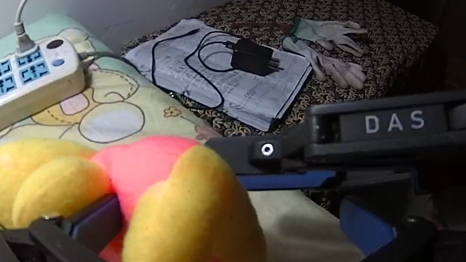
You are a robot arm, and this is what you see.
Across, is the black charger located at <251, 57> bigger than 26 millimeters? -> Yes
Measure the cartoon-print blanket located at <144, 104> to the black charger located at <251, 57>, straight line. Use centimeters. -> 27.0 centimeters
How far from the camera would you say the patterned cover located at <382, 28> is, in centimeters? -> 77.2 centimeters
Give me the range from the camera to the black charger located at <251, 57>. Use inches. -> 21.8 inches
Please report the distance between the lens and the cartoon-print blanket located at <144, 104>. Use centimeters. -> 32.8 centimeters
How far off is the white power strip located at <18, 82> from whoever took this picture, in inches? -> 11.7 inches
